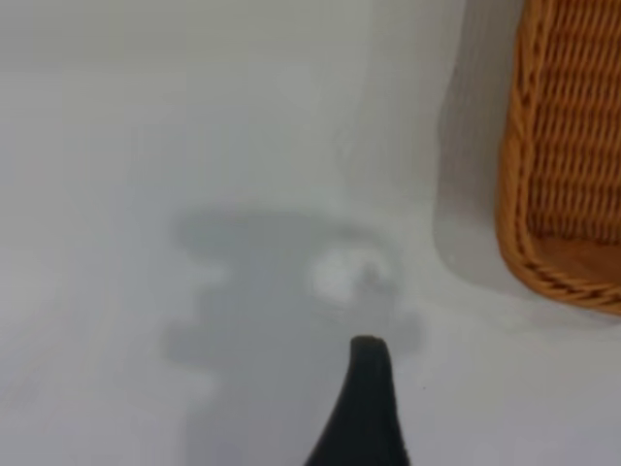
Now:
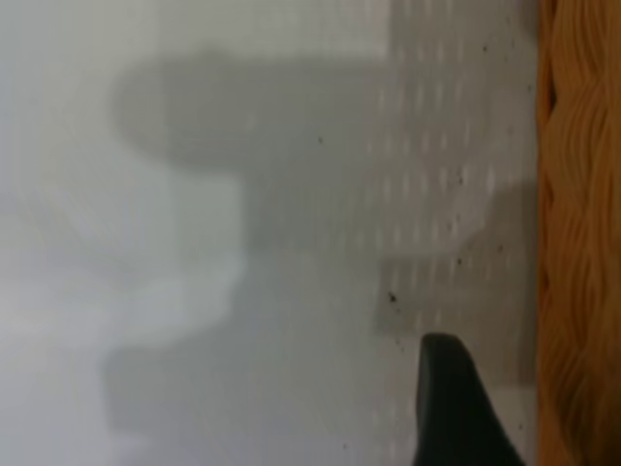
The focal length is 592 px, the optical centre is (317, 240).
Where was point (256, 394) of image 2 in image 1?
[390, 114]
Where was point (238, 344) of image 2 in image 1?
[387, 89]
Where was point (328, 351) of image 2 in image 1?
[426, 101]
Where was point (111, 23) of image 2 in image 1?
out of view
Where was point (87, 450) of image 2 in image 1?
[311, 121]
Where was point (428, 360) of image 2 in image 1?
on the gripper
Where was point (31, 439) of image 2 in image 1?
[289, 110]
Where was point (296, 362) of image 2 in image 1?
[410, 103]
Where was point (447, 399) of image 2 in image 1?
on the gripper
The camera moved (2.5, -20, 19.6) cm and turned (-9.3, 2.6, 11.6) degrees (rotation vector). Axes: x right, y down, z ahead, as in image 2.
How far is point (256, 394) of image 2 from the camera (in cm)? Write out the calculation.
In image 1: (390, 114)
Lens distortion: small
Corrected for the turn = (390, 114) rotated by (9.3, -2.6, -11.6) degrees = (328, 0)
Disparity in y = 0 − 394 = -394 px
Pixels from centre = 0 − 240 = -240 px
Depth = (focal length × move down − pixels from centre × move ahead) / disparity = (592 × (-20) − (-240) × 19.6) / (-394) = (-11840 − (-4704)) / (-394) = -7136 / (-394) = 18.1 cm
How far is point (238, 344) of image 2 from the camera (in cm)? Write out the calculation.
In image 1: (387, 89)
Lens distortion: small
Corrected for the turn = (387, 89) rotated by (9.3, -2.6, -11.6) degrees = (320, -27)
Disparity in y = -27 − 344 = -371 px
Pixels from centre = -27 − 240 = -267 px
Depth = (focal length × move down − pixels from centre × move ahead) / disparity = (592 × (-20) − (-267) × 19.6) / (-371) = (-11840 − (-5233.2)) / (-371) = -6606.8 / (-371) = 17.8 cm
